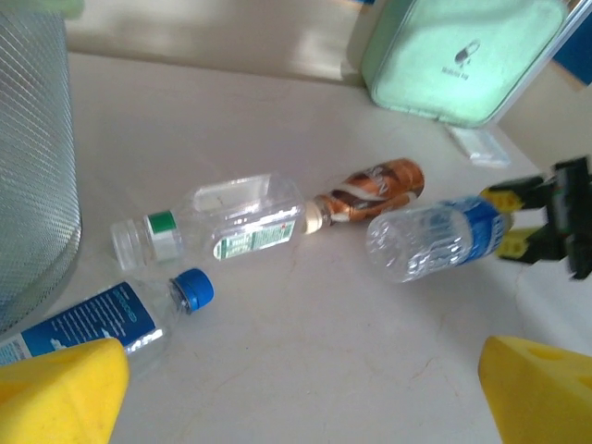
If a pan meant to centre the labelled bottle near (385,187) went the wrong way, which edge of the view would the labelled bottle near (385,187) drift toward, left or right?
Right

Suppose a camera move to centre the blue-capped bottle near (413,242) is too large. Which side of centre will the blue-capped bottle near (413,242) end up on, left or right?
Left

